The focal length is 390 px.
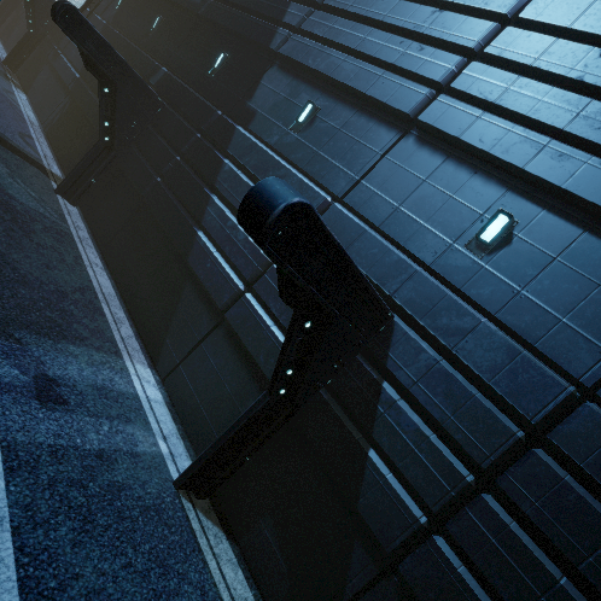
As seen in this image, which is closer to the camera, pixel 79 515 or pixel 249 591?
pixel 79 515

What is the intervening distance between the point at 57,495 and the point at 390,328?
554cm

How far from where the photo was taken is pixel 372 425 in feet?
20.6

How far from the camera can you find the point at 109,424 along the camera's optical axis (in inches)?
270

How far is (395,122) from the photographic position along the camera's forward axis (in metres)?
9.04

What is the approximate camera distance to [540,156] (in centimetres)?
680

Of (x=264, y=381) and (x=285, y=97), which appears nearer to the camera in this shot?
(x=264, y=381)

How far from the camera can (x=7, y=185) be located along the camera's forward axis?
1165cm

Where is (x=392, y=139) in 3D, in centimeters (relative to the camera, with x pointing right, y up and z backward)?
(208, 357, -887)

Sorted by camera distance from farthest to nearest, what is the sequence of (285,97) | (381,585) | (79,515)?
(285,97) > (381,585) > (79,515)

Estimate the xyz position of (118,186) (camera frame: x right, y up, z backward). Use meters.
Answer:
(-6.35, 3.94, -14.09)

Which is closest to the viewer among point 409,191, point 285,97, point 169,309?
point 409,191

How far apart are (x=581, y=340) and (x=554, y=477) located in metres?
2.02

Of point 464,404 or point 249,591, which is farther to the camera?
point 249,591

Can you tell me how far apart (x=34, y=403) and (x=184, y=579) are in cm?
349

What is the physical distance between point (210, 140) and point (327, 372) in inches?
357

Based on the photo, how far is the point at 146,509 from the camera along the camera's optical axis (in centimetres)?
593

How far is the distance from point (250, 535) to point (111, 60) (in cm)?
1398

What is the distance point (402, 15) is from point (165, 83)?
29.4ft

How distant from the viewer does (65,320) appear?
8.41m

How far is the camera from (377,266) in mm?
7474

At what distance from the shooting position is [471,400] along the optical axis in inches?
225

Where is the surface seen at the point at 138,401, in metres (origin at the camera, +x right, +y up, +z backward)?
(-3.38, -2.13, -8.04)
